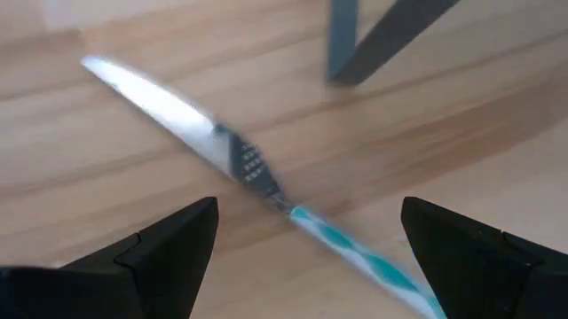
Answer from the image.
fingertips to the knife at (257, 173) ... 3 centimetres
